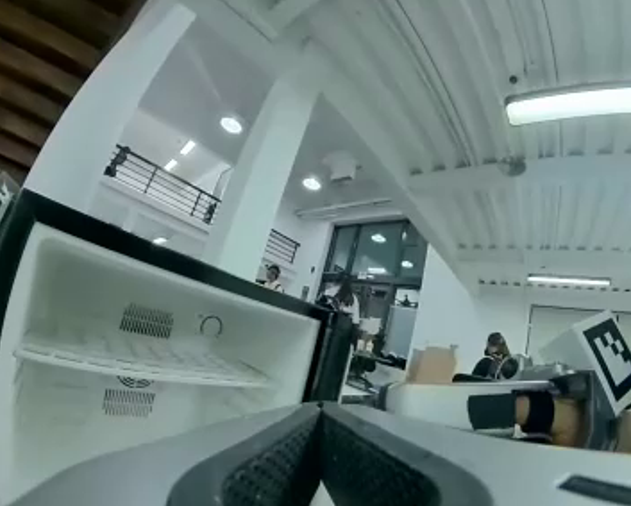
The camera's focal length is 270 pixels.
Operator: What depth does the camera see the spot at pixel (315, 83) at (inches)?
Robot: 64.8 in.
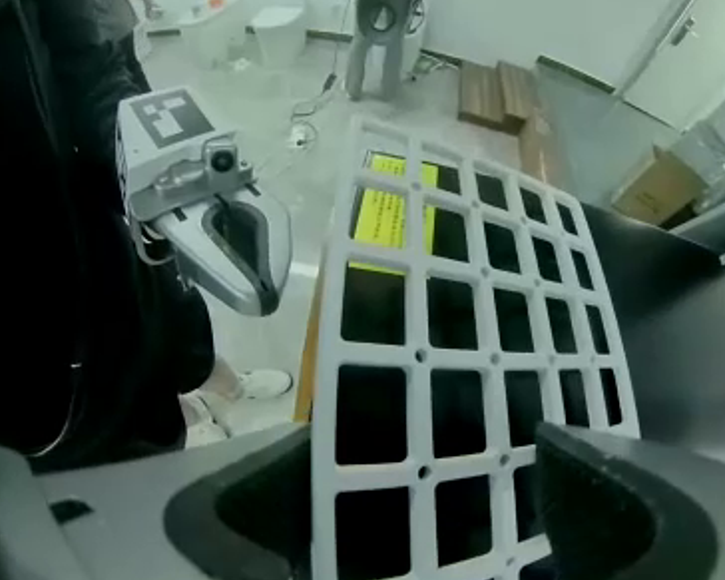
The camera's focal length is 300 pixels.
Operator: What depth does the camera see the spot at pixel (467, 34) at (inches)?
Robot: 87.6 in.
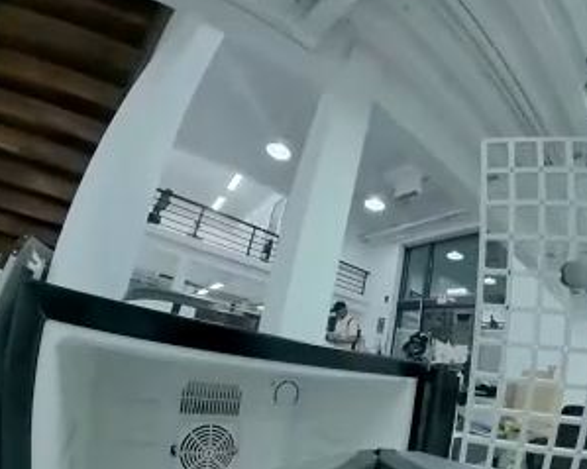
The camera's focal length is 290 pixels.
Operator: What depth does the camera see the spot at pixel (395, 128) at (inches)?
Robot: 74.2 in.
